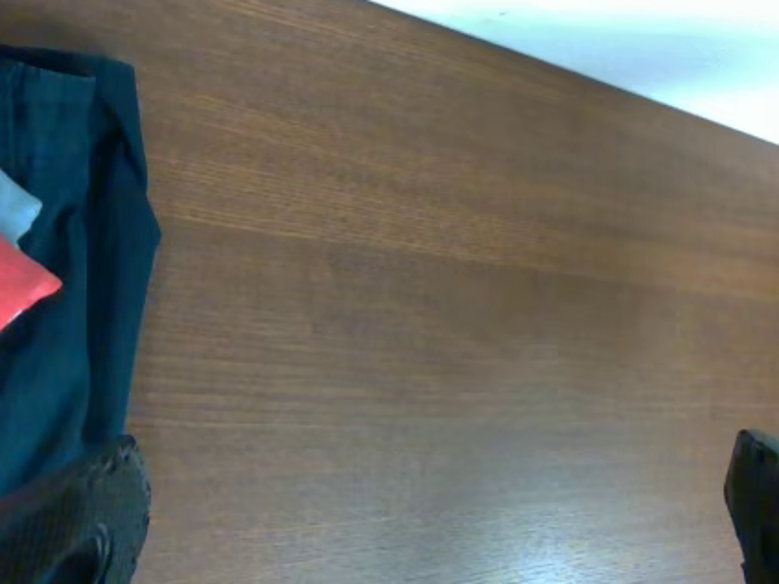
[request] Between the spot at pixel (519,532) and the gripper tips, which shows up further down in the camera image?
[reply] The spot at pixel (519,532) is further down in the camera image.
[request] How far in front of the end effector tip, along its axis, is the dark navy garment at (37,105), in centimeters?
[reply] Something like 16.3 cm.
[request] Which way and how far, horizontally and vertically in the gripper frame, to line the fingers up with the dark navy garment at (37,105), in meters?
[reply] It's 0.159 m to the left and 0.022 m up in the gripper's frame.
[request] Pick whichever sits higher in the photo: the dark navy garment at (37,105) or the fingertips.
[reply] In the photo, the dark navy garment at (37,105) appears higher than the fingertips.
